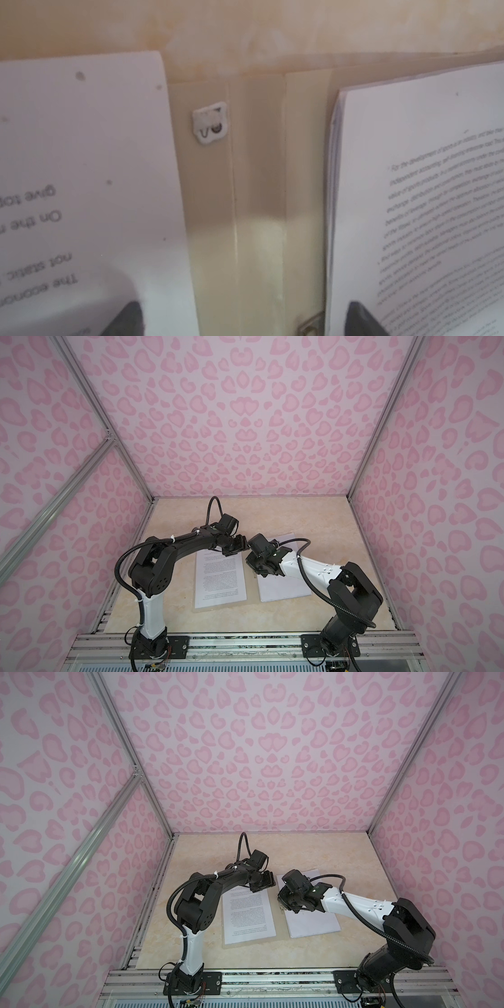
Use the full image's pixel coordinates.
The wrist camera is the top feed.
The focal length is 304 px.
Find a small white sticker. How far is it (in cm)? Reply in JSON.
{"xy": [209, 122], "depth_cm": 9.9}
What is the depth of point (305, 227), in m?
0.124
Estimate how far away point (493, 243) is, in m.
0.202
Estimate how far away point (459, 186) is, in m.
0.167
